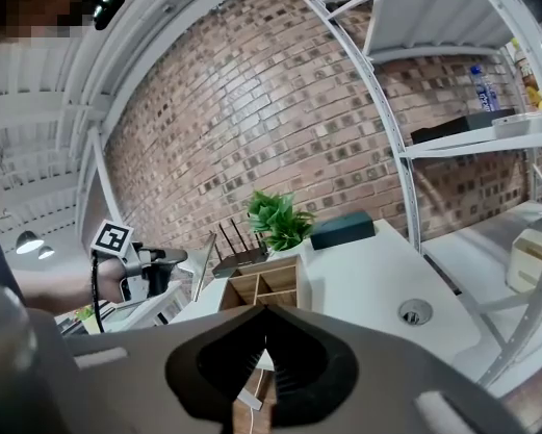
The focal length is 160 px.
Input: how far away is the container at pixel x=269, y=277 from the camera in this shot
Answer in a sentence.
Output: The container at pixel x=269, y=277 is at a depth of 13.7 in.
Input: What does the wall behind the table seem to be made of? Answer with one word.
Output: Brick
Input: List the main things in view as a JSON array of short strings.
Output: ["wall", "white table", "green plant", "router with antennas", "divided box", "dark box", "white shelves", "bottle", "black-and-white square marker", "person's arm", "ceiling lamp", "gripper"]
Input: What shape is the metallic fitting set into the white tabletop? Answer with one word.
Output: Round
